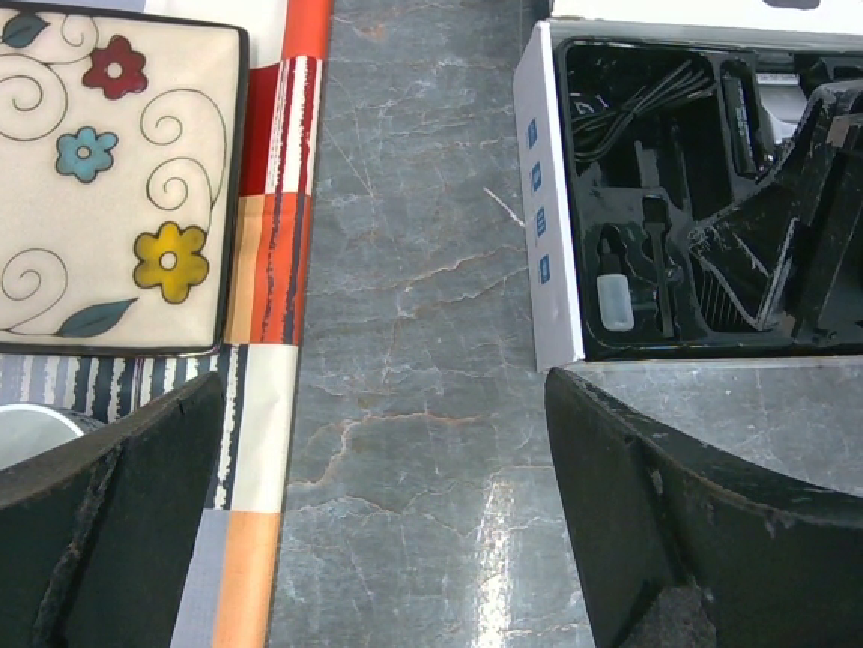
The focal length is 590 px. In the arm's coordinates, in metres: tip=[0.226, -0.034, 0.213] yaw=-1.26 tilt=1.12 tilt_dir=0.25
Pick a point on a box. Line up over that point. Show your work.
Box: pixel (740, 6)
Spot straight below the gripper: (347, 424)
Error right in the picture ≈ 0.243 m
Error up in the picture ≈ 0.257 m
Picture right, in the arm's axes = (cos(yaw), sin(yaw)) = (cos(-1.26), sin(-1.26)) = (0.306, -0.952)
Picture up, in the arm's axes = (-sin(yaw), cos(yaw)) = (0.952, 0.306)
Move = error right × picture right + error up × picture up = 0.243 × (0.306, -0.952) + 0.257 × (0.952, 0.306) = (0.319, -0.153) m
New position = tip + move = (0.226, -0.034) + (0.319, -0.153) = (0.545, -0.187) m
Length of the move = √(0.319² + (-0.153)²) = 0.354 m
Lined up before the move (within 0.02 m)? 0.354 ≥ 0.02, so no
